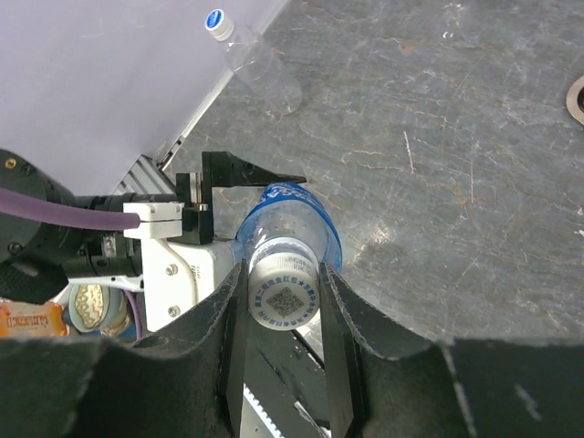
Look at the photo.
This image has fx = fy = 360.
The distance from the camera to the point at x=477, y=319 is 45 centimetres.
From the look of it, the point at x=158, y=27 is 62 centimetres from the camera.
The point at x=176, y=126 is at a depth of 78 centimetres.
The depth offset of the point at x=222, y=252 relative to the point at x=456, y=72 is -35 centimetres.
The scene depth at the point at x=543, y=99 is 46 centimetres.
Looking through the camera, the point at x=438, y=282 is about 48 centimetres away.
